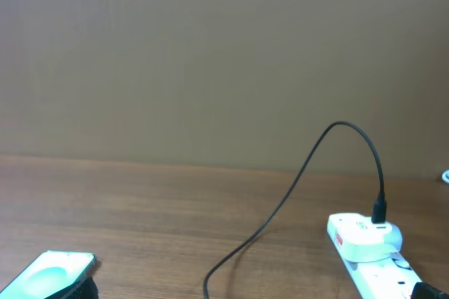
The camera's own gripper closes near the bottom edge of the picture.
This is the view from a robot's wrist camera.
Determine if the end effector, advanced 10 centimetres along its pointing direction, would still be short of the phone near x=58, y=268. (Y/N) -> Y
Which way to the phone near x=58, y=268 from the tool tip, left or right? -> left
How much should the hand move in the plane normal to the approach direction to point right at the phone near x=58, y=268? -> left by 21.9 centimetres, down by 16.9 centimetres
